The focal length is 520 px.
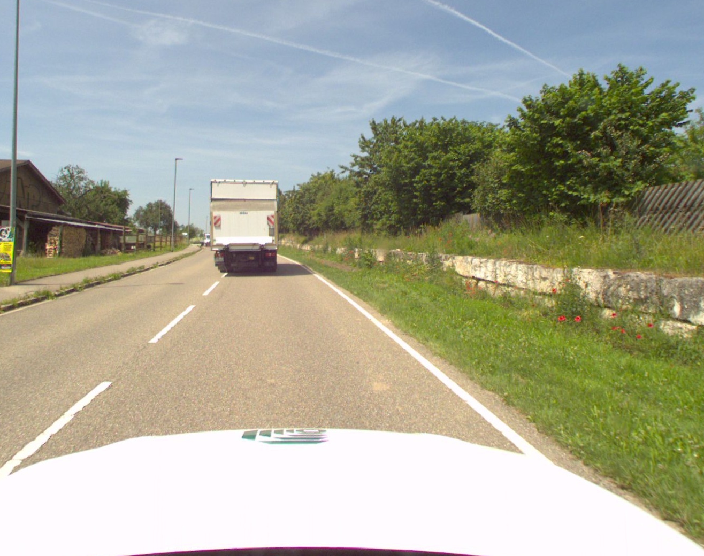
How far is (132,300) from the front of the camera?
11631 millimetres

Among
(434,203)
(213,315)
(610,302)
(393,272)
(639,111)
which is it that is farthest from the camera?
(434,203)

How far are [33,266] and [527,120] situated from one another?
17.0 meters

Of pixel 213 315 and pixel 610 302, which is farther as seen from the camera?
pixel 213 315

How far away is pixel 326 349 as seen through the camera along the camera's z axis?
701 cm

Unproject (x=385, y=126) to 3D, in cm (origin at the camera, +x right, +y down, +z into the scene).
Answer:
(196, -971, 3356)

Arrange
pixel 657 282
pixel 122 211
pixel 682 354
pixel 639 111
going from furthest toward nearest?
pixel 122 211, pixel 639 111, pixel 657 282, pixel 682 354

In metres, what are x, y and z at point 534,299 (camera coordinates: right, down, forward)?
(3.28, 0.35, 10.32)

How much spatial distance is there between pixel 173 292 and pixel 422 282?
6.85 meters

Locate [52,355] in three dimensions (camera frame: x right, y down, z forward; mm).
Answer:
(-3860, 987, 6274)

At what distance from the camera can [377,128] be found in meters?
33.4

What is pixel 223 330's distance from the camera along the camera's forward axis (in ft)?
26.9

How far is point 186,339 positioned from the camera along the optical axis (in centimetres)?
753

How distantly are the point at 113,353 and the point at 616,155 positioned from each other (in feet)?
35.6

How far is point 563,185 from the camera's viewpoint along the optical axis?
1278cm

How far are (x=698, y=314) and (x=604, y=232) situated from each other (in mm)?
3507

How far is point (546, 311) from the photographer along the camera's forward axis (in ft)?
32.3

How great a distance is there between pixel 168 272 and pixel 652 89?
1727 centimetres

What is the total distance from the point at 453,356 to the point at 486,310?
12.0 feet

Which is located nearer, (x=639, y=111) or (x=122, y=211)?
(x=639, y=111)

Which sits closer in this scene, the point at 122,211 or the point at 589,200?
the point at 589,200

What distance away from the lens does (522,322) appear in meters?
8.87

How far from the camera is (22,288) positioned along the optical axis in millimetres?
12535
